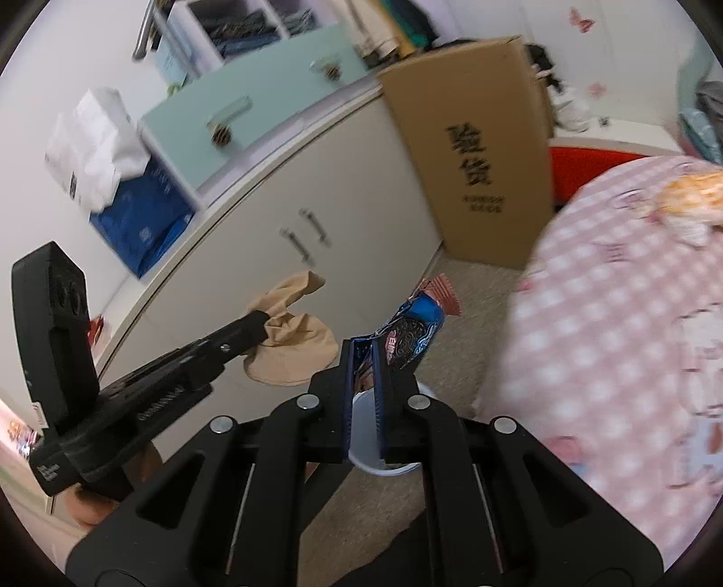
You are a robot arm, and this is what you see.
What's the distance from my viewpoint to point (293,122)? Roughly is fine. 68cm
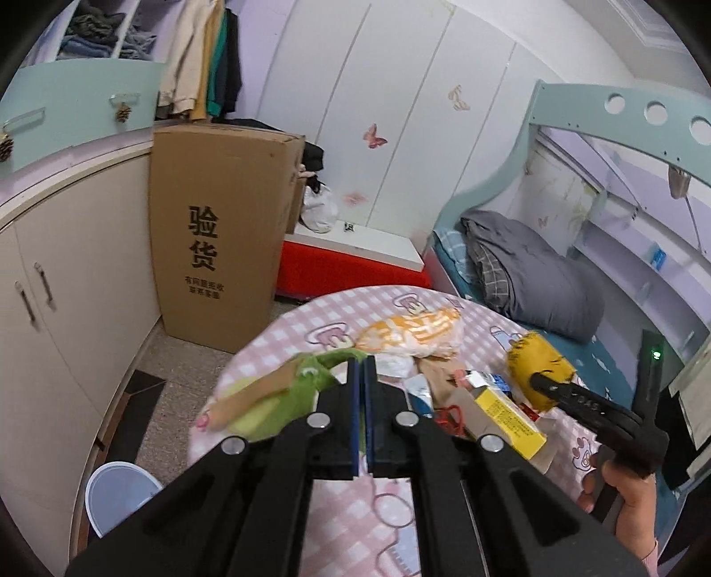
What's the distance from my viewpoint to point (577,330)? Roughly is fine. 105cm
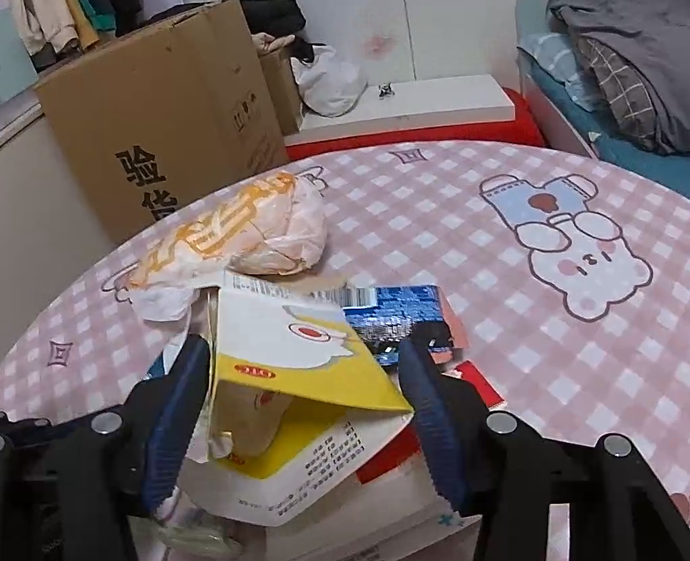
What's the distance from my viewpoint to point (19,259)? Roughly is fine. 71cm
